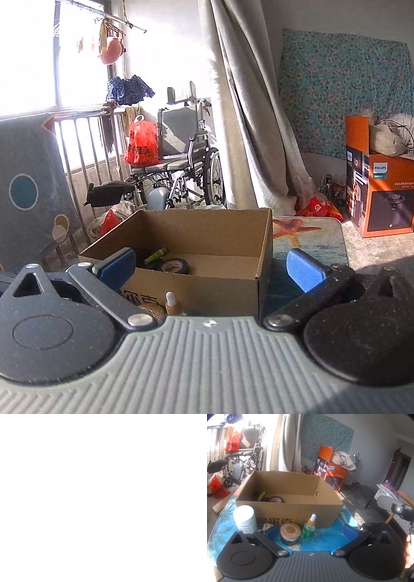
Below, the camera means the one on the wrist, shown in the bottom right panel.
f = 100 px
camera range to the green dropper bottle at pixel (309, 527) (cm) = 26.7
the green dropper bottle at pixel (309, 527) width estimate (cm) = 3.3
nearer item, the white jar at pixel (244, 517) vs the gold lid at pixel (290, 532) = white jar
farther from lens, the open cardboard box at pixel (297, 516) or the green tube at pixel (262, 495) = green tube
